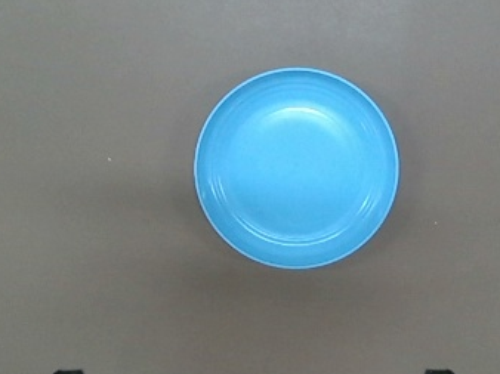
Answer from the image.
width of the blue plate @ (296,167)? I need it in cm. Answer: around 19.6 cm
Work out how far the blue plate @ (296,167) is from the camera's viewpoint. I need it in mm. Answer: around 572 mm
